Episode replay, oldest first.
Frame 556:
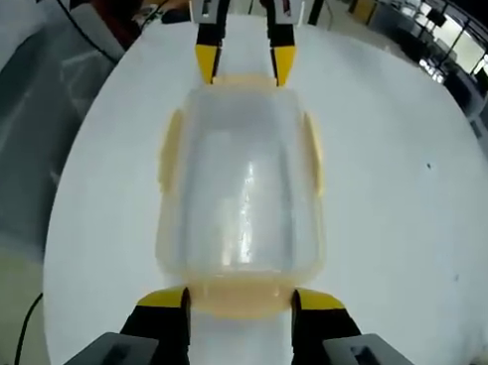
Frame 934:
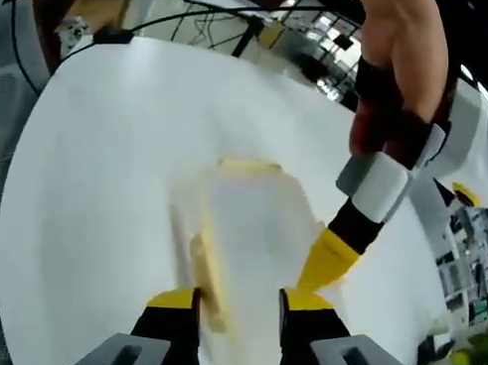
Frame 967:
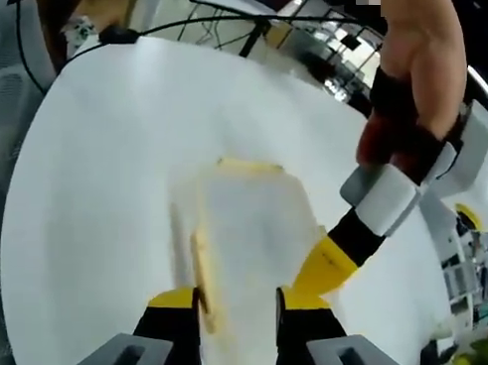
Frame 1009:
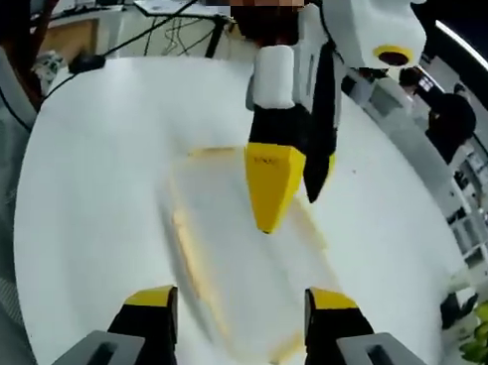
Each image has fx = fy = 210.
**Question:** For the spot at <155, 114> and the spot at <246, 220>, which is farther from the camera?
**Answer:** The spot at <155, 114>

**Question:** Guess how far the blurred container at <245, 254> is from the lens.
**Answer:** 21.4cm

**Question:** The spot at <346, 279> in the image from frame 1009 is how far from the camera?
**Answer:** 23.6cm

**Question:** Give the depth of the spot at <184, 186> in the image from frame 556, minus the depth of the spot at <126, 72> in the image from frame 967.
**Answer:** -7.9cm

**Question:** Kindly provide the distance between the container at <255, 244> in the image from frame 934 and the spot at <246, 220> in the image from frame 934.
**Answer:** 2.9cm

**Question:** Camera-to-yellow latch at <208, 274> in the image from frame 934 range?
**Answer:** 17.5cm

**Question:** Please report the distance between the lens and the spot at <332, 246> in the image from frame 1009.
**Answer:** 26.4cm

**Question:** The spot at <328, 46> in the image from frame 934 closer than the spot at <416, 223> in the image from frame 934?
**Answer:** No

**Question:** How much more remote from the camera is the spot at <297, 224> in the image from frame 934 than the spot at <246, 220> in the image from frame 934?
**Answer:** 3.5cm

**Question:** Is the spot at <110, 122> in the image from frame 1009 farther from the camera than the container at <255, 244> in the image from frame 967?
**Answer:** Yes

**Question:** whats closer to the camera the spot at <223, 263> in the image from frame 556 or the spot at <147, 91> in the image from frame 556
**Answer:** The spot at <223, 263> in the image from frame 556

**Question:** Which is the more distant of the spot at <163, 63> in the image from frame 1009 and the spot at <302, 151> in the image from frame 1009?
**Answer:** The spot at <163, 63> in the image from frame 1009

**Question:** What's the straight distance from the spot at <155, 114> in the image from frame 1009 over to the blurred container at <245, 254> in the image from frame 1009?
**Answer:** 25.4cm

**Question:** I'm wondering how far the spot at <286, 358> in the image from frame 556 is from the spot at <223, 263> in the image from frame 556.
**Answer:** 11.6cm

